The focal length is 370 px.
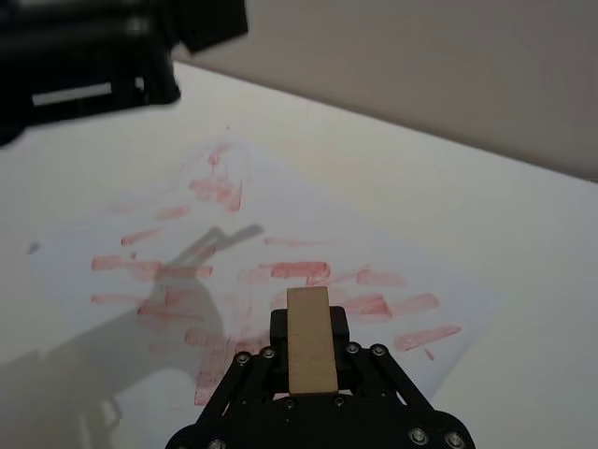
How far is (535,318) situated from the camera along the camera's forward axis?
23.5 centimetres

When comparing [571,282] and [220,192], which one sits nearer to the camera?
[571,282]

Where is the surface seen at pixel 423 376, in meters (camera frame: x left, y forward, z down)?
(-0.071, 0.212, 0.088)

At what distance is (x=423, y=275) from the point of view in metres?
0.259

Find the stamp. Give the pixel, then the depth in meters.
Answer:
(310,359), 0.139 meters

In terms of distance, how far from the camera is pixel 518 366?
215 mm

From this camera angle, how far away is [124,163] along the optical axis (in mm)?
363

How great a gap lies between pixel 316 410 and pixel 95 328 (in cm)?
19.9

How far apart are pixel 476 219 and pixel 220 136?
0.258 meters

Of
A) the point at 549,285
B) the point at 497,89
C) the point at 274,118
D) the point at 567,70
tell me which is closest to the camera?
the point at 549,285

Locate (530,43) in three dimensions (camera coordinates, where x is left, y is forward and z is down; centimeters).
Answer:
(-17.8, 28.3, -14.1)

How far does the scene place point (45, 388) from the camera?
22.3cm

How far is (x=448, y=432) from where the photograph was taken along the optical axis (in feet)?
0.326

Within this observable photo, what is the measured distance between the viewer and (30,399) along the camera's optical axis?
219 millimetres

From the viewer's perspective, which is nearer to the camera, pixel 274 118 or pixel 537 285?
pixel 537 285

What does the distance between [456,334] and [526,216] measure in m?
0.127

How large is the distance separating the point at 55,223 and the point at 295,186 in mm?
211

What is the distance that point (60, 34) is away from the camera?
0.091 meters
